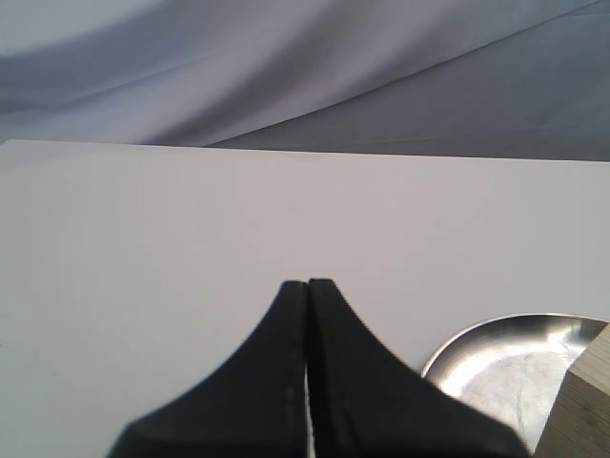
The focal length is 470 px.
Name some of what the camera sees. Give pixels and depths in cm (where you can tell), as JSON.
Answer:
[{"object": "cube", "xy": [583, 405]}, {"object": "plate", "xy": [496, 359], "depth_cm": 36.0}]

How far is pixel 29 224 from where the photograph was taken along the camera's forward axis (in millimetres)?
545

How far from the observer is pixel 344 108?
106.0cm

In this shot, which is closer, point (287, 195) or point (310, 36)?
point (287, 195)

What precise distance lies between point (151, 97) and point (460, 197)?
0.707 m

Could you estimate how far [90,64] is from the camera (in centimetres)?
94.7

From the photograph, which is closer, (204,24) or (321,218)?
(321,218)

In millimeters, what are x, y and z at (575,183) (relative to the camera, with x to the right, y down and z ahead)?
(341, -30, 594)

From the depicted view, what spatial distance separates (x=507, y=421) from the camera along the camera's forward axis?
31.3cm

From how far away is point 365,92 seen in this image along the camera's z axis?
3.412 feet

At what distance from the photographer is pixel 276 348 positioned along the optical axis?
81 millimetres

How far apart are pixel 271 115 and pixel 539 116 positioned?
601 millimetres

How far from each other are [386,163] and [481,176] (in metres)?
0.125

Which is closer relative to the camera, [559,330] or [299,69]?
[559,330]

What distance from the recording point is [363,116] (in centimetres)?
107.2

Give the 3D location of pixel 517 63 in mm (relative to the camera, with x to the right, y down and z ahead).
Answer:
(453, -305, 1003)

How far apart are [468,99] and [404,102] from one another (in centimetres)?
13.9

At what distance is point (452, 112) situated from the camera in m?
1.062
